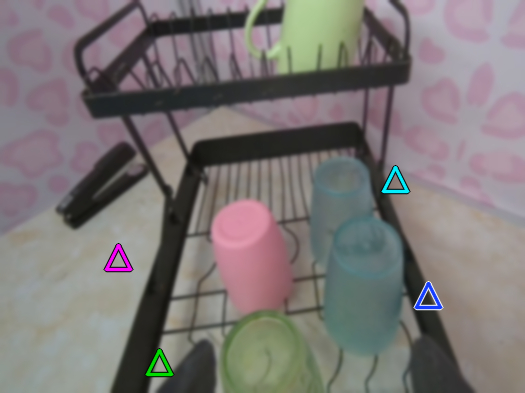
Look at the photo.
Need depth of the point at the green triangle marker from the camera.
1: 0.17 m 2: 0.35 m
2
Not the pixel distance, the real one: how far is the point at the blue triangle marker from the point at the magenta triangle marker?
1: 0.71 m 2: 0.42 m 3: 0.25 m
2
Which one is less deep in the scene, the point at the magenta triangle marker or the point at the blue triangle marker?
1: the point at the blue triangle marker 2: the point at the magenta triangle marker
1
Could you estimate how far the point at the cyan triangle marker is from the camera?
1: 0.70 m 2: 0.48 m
2
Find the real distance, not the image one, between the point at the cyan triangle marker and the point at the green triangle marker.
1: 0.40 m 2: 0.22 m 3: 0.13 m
1
